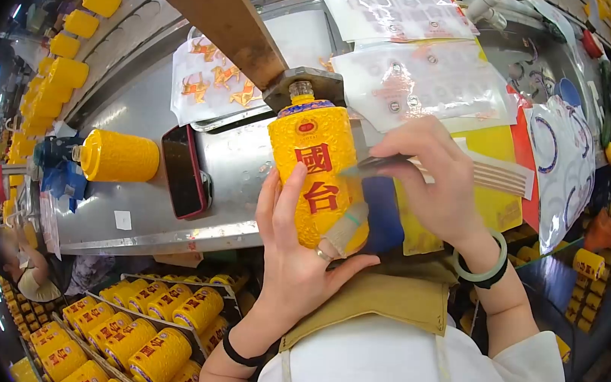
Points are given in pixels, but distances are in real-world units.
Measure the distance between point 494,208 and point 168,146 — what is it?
81.1 cm

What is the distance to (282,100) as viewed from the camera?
0.269 m

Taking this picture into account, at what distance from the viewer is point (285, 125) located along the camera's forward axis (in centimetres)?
21.1

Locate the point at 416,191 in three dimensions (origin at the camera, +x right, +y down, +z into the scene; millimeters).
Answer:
(99, 0, 191)

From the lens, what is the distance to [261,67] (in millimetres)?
203

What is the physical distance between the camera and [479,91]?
285 mm

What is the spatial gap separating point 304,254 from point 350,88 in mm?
246

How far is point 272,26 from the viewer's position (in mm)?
345

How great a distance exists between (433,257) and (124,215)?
719 mm

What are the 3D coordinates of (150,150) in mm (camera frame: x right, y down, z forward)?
(-304, -79, 377)

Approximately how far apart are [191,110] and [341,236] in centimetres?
34.6

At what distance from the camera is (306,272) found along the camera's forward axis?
206 mm

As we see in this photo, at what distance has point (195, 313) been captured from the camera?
0.477 metres

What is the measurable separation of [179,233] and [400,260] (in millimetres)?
425

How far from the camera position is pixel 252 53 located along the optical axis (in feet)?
0.573

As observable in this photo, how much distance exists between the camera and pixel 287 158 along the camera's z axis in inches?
8.65

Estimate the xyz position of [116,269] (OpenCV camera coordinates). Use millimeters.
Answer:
(-1495, 604, 1295)

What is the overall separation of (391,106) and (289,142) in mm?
190
